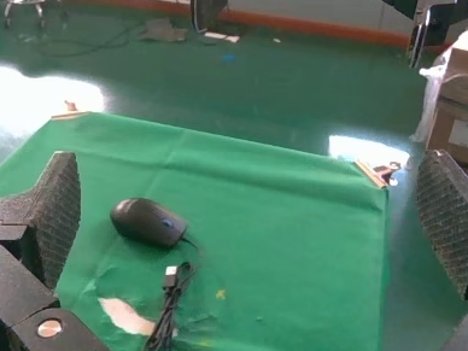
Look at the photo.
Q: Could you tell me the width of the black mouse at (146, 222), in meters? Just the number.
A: 0.05
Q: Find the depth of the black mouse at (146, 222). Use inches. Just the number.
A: 26
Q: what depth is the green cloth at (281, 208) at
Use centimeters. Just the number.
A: 73
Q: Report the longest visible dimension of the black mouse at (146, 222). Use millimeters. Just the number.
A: 97
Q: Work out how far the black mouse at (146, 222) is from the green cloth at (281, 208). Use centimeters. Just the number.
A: 19
